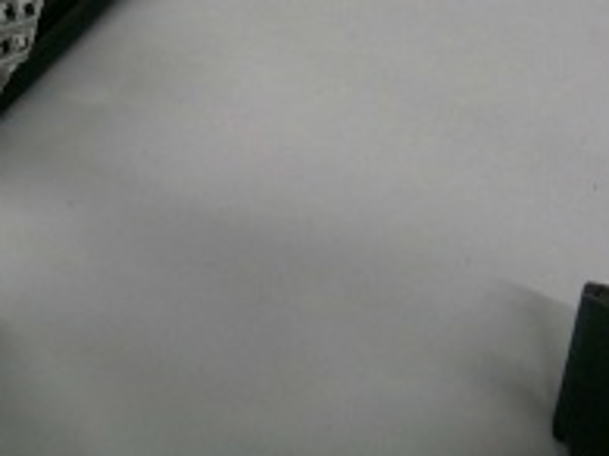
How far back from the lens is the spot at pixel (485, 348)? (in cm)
~11.5 cm.

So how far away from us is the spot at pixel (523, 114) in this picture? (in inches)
~5.4 in.

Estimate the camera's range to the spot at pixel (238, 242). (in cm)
~11.5 cm.

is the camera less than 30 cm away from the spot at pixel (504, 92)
Yes.

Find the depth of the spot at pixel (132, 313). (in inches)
~4.2 in.

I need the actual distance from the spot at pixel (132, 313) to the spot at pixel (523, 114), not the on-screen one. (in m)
~0.082 m.

